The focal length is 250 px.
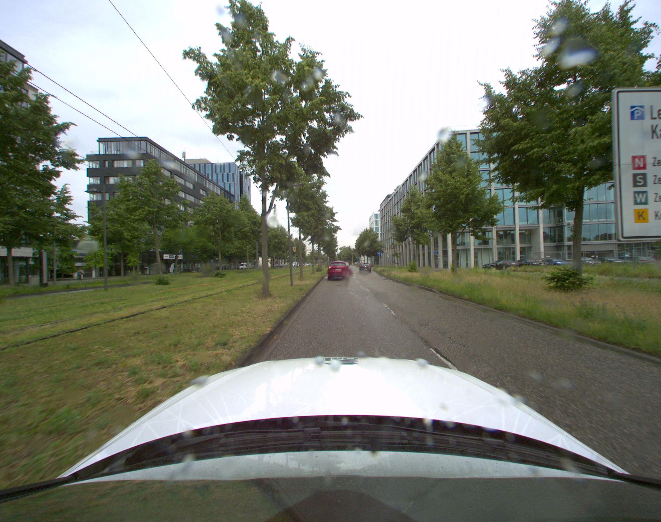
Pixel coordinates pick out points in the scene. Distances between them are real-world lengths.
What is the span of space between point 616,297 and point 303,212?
16.1 m

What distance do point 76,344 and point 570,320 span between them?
398 inches

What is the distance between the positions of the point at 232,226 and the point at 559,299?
100 feet

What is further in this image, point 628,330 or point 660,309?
point 660,309

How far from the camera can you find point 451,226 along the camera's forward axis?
18.1 metres

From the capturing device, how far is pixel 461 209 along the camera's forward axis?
66.2 feet

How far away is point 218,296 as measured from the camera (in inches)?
464

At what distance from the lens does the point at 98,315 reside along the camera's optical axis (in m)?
7.58

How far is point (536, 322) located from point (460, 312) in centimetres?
182

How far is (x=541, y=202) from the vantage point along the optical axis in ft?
33.5

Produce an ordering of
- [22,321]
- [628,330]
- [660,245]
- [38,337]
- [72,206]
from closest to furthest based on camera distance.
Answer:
[628,330] → [38,337] → [22,321] → [72,206] → [660,245]

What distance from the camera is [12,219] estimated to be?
20.5 metres

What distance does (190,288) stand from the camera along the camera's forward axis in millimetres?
16305

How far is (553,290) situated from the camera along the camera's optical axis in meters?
9.11

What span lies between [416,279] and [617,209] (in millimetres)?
11418

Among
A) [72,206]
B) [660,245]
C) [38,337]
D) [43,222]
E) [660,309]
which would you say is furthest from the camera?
[660,245]

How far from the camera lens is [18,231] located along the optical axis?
71.1 ft

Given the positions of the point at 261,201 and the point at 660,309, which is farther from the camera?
the point at 261,201

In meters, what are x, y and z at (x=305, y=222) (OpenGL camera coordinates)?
(-1.75, 2.69, -17.80)

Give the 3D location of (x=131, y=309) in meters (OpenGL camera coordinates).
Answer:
(-6.64, -1.59, -8.56)

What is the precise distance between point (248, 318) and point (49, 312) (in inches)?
289

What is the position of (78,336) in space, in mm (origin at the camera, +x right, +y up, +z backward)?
(-5259, -1548, -5359)

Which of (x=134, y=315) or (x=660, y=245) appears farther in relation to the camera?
(x=660, y=245)
